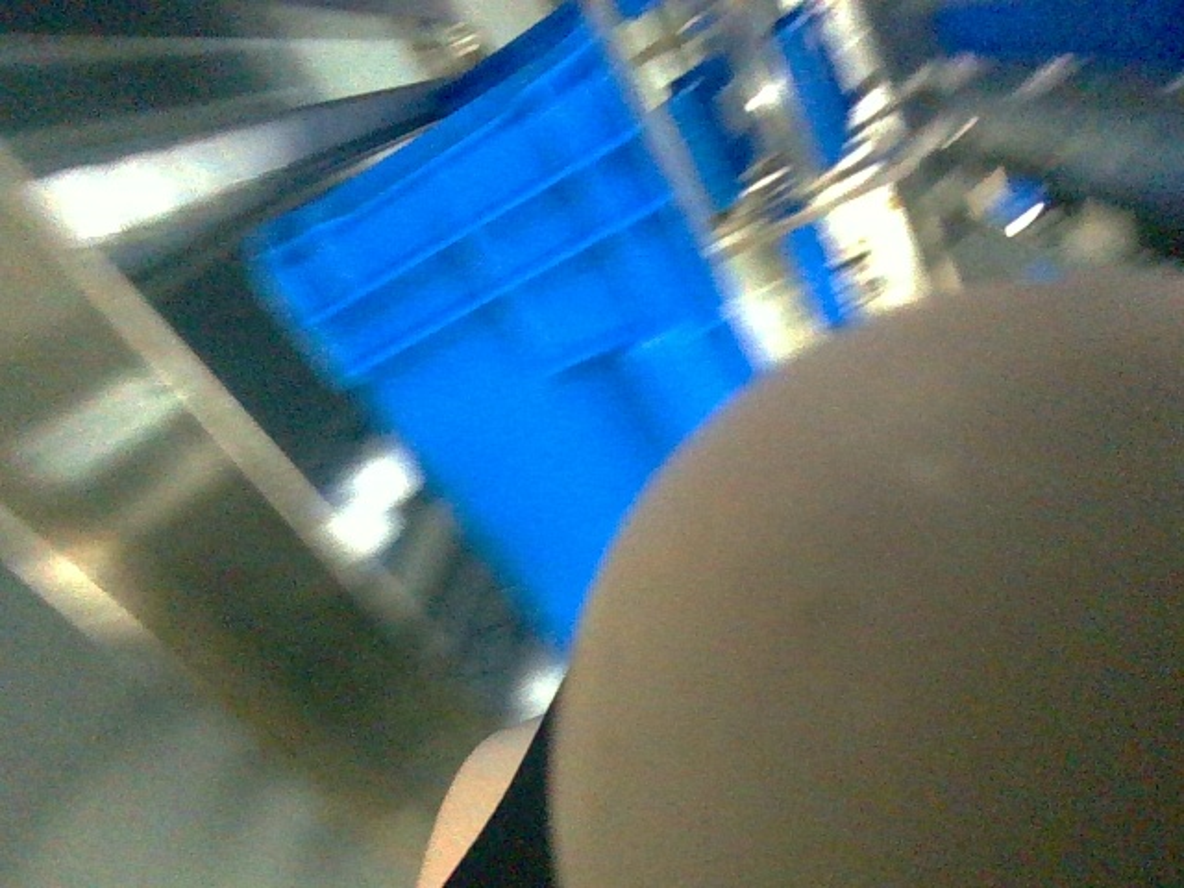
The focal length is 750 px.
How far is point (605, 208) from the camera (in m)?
0.288
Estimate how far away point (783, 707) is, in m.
0.061
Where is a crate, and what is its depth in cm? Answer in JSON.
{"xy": [507, 282], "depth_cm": 29.2}
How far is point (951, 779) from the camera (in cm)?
5.4
